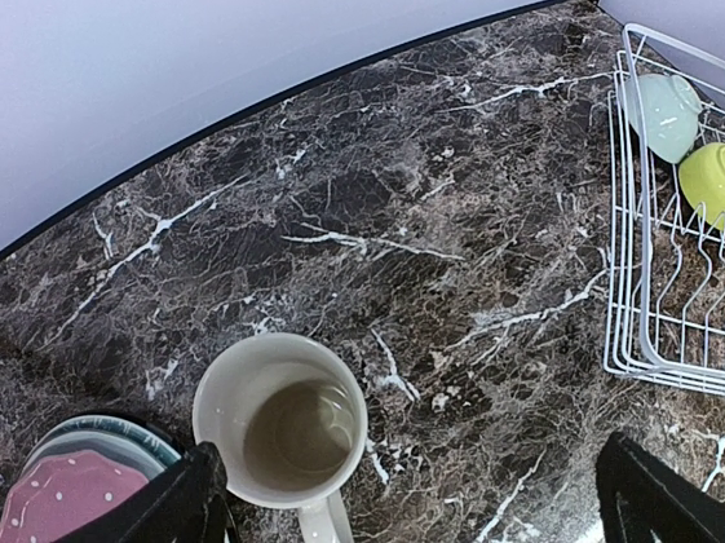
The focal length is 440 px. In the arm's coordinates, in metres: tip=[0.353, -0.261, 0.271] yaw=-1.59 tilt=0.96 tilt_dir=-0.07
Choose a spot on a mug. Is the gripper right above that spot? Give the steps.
Mug: pixel (279, 406)
Spot straight below the gripper: (389, 473)
Gap right in the image ≈ -0.083 m
Gap up in the image ≈ 0.046 m
Image right, in the arm's axes = (cos(yaw), sin(yaw)) = (cos(-1.59), sin(-1.59)) = (-0.019, -1.000)
Image up, in the arm's axes = (-sin(yaw), cos(yaw)) = (1.000, -0.019)
Move = gap right × image right + gap up × image up = -0.083 × (-0.019, -1.000) + 0.046 × (1.000, -0.019) = (0.048, 0.082) m
New position = tip + move = (0.353, -0.261) + (0.048, 0.082) = (0.401, -0.179) m
Length of the move = √(0.048² + 0.082²) = 0.095 m
Lined up (within 0.02 m)? 0.095 ≥ 0.02, so no
